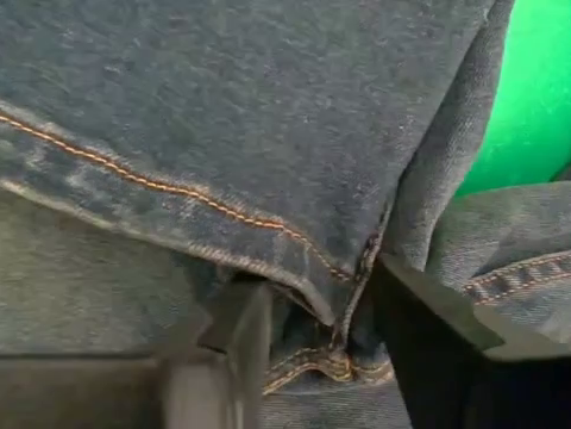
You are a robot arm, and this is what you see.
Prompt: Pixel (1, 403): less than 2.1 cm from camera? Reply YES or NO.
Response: NO

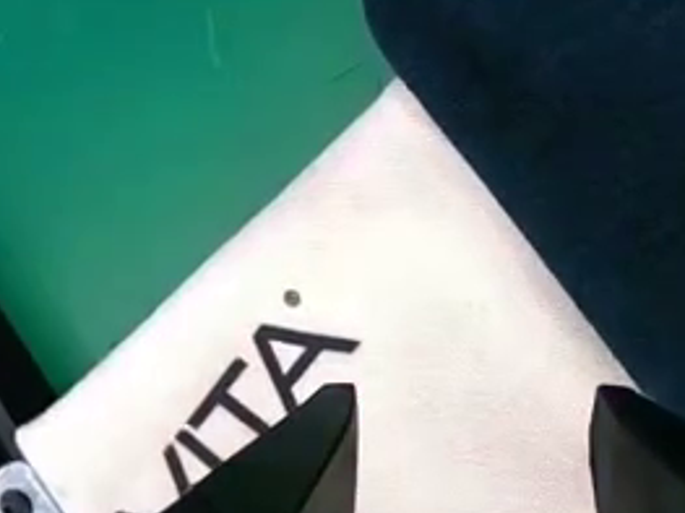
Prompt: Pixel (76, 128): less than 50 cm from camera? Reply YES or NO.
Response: YES

